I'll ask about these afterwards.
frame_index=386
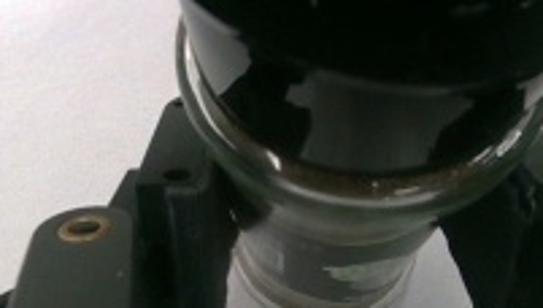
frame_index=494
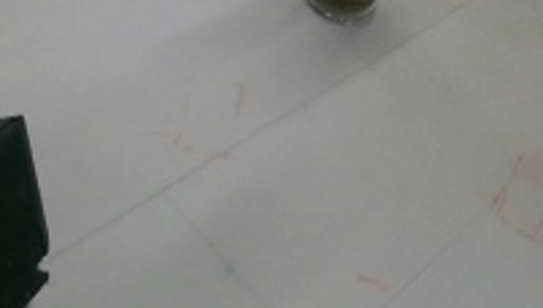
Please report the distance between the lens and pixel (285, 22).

30.5cm or so.

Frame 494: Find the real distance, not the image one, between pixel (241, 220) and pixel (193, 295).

About 3.7cm apart.

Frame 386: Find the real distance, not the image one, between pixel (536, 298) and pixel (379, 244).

About 1.8cm, straight-line.

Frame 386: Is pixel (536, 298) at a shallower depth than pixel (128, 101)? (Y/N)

Y

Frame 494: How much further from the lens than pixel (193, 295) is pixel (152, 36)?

7.2cm more distance.

